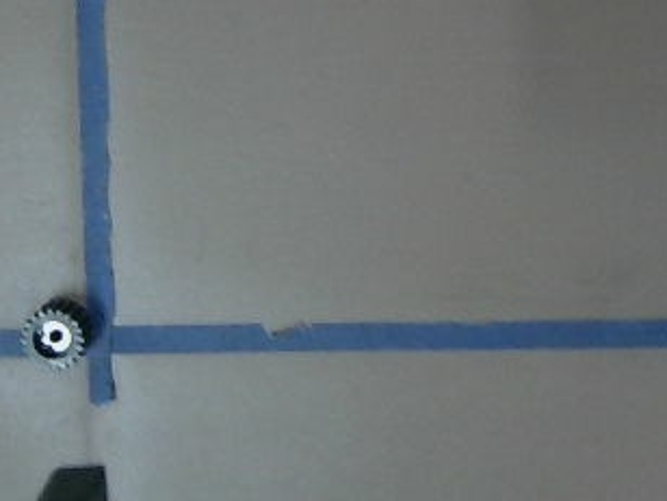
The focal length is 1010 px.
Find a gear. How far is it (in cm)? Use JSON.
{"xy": [57, 335], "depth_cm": 33.8}
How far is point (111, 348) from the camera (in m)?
0.34
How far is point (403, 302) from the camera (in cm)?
33.6
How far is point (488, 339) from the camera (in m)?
0.34
